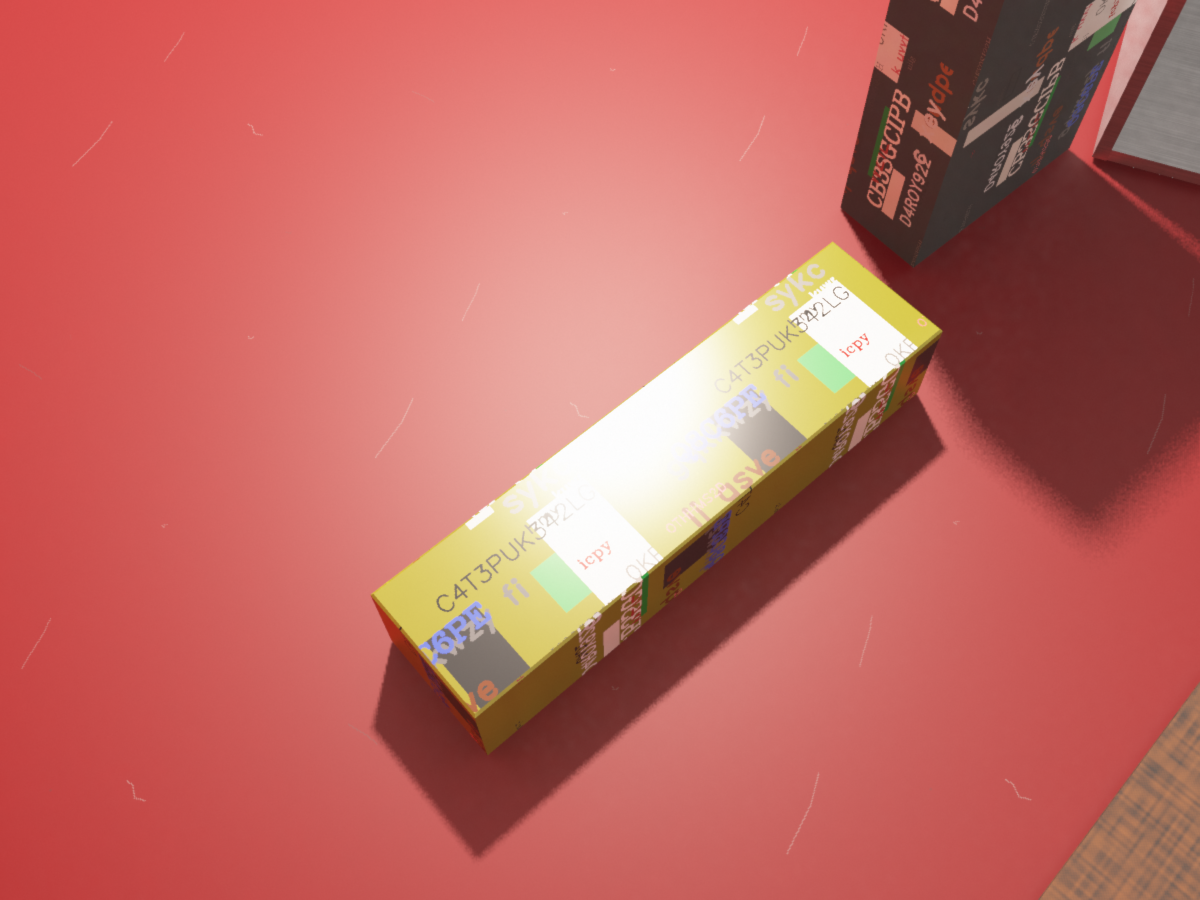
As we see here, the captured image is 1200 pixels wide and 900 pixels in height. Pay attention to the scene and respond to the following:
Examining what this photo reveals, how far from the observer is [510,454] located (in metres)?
0.418

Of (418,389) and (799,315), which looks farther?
(418,389)

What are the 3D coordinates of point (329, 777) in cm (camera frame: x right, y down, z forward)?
(-8.0, 9.7, 36.6)

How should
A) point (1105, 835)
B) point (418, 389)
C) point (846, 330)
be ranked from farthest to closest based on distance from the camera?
point (418, 389) > point (846, 330) > point (1105, 835)

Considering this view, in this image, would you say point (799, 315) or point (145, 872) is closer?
point (145, 872)

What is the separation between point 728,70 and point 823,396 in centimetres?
18.3

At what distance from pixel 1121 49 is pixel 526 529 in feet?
1.062

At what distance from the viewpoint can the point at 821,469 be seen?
40.8cm

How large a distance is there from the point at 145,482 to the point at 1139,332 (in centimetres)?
34.7

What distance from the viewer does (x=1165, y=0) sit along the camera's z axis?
413mm

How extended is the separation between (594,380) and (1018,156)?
0.172 meters

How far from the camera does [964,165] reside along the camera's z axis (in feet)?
1.358

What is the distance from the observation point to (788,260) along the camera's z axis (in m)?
0.455

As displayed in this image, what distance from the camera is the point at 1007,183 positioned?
45.7 cm

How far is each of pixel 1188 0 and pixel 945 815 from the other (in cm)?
35.3

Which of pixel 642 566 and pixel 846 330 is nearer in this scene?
pixel 642 566

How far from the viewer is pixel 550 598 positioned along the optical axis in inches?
13.82

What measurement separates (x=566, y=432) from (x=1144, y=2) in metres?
0.278

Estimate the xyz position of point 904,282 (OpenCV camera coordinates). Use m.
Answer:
(0.110, -0.061, 0.450)

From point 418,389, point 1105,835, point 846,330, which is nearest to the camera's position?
point 1105,835

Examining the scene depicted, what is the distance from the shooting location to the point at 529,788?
36.4 centimetres

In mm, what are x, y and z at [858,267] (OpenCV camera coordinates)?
(84, -60, 405)

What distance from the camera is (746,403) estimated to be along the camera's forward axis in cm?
38.1
